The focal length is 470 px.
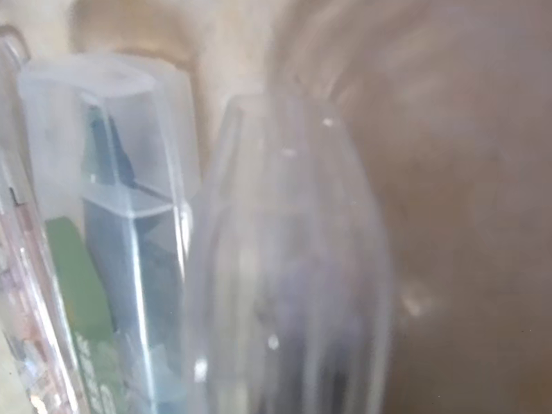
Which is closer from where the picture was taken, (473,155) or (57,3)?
(473,155)

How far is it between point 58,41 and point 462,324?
9.8 centimetres

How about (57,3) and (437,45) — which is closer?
(437,45)

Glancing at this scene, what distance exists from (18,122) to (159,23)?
5.6cm

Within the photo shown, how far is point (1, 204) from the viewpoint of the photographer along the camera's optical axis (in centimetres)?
12.5

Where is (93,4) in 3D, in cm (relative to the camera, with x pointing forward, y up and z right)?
(9.1, 3.9, -3.7)

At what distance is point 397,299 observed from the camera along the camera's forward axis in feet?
0.240

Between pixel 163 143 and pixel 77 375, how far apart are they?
0.076 metres

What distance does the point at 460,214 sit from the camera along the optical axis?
63 millimetres

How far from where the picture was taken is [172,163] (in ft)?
0.269

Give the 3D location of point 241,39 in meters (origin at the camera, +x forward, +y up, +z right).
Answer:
(0.073, 0.025, -0.006)

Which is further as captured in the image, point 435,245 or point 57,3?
point 57,3

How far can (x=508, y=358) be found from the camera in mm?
69

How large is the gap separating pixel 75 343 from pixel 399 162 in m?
0.093

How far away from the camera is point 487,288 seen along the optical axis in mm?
66

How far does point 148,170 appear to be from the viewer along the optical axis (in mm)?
82

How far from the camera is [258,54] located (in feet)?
0.238

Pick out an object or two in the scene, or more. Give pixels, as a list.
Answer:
- clear case (283, 338)
